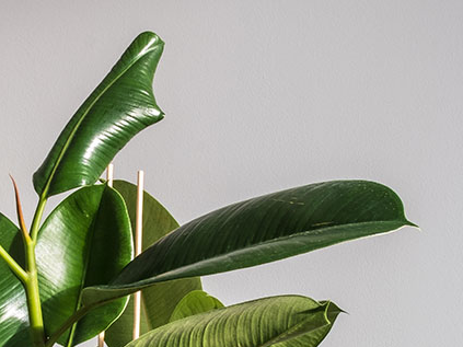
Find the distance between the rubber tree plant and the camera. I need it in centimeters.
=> 153 centimeters
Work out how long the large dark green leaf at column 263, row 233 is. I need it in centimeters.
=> 26 centimeters
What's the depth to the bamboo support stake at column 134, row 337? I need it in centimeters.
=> 156 centimeters
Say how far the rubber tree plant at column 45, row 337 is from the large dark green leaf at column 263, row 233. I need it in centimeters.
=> 24 centimeters
